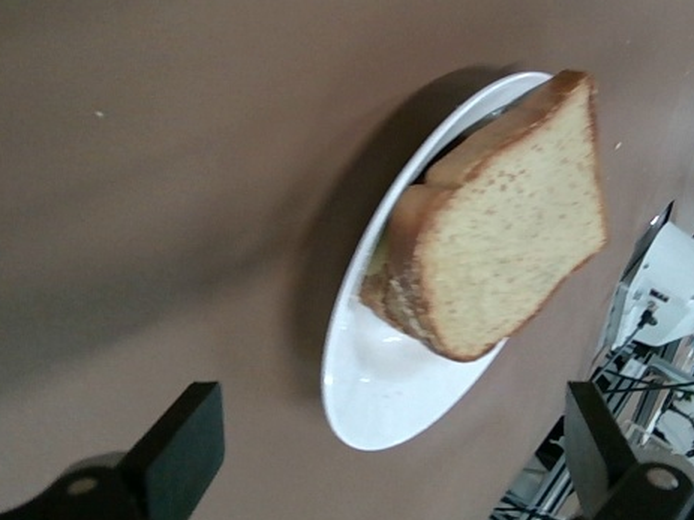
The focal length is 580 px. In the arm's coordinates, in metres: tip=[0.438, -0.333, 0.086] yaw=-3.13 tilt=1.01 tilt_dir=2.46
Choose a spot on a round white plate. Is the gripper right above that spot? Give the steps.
Round white plate: at (388, 388)
Going straight down, the gripper lands at: (213, 256)
Error right in the picture ≈ 0.060 m
Error up in the picture ≈ -0.141 m
Picture right, in the arm's axes = (cos(yaw), sin(yaw)) = (cos(-3.13), sin(-3.13)) = (-1.000, -0.012)
Picture up, in the arm's axes = (-sin(yaw), cos(yaw)) = (0.012, -1.000)
Move = error right × picture right + error up × picture up = 0.060 × (-1.000, -0.012) + (-0.141) × (0.012, -1.000) = (-0.062, 0.140) m
Target = tip + move = (0.438, -0.333) + (-0.062, 0.140) = (0.376, -0.193) m
Length of the move = √((-0.062)² + 0.140²) = 0.153 m
Lined up (within 0.02 m)? 0.153 ≥ 0.02, so no
